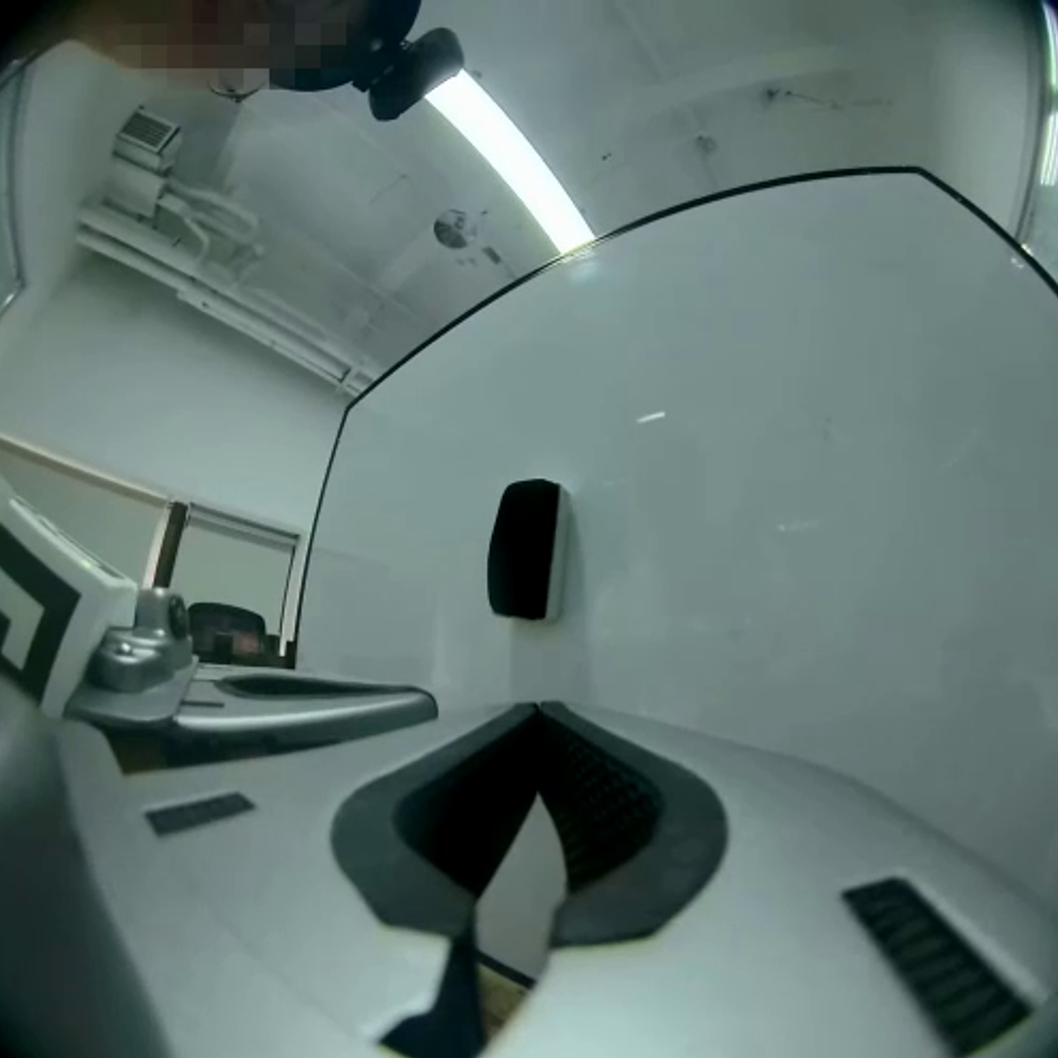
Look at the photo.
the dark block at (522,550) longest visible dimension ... 109 mm
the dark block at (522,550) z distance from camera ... 246 mm
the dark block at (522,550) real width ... 58 mm
